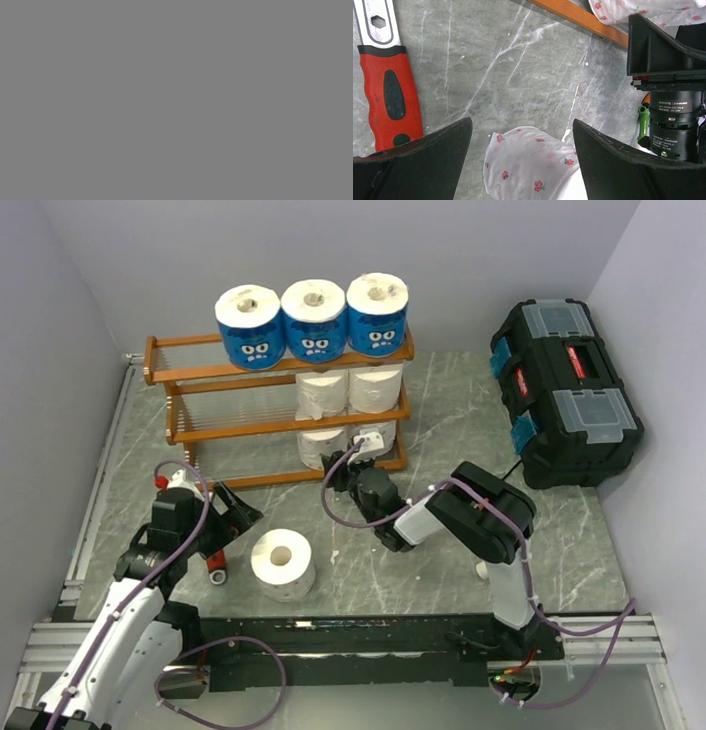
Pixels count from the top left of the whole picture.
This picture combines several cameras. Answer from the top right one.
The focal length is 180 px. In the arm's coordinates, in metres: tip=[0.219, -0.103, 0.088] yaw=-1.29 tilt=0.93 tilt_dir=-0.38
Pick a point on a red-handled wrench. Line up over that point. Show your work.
Red-handled wrench: at (388, 87)
Going straight down, the gripper lands at: (480, 105)
Gap right in the image ≈ -0.083 m
Gap up in the image ≈ 0.028 m
Image right, in the arm's axes = (cos(yaw), sin(yaw)) = (cos(-1.29), sin(-1.29)) = (0.277, -0.961)
Image up, in the arm's axes = (-sin(yaw), cos(yaw)) = (0.961, 0.277)
Move = gap right × image right + gap up × image up = -0.083 × (0.277, -0.961) + 0.028 × (0.961, 0.277) = (0.004, 0.088) m
Target = tip + move = (0.219, -0.103) + (0.004, 0.088) = (0.223, -0.015) m
Distance to move = √(0.004² + 0.088²) = 0.088 m
Lined up before the move (within 0.02 m)? 0.088 ≥ 0.02, so no
